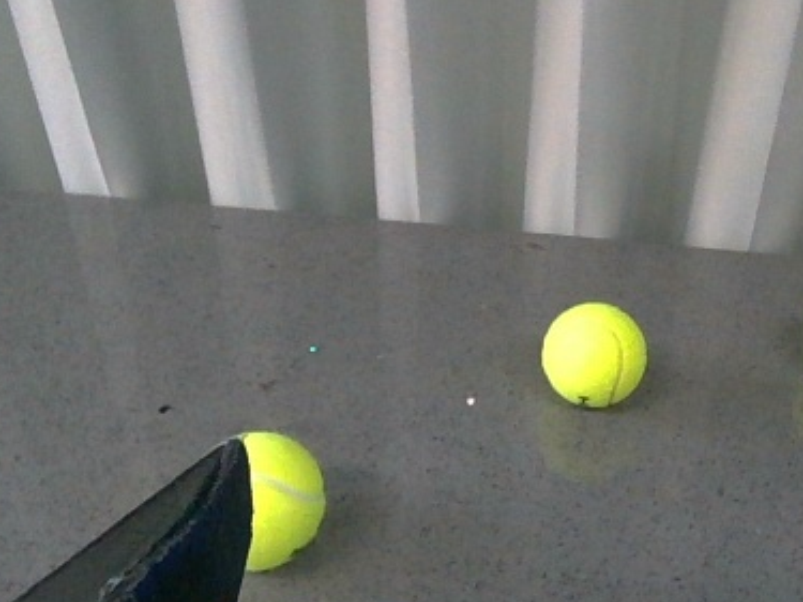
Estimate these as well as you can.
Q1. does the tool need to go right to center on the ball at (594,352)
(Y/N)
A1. Y

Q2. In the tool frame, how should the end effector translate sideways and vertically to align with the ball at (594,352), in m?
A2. 0.041 to the right, 0.223 down

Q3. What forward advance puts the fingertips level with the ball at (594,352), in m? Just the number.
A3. 0.364

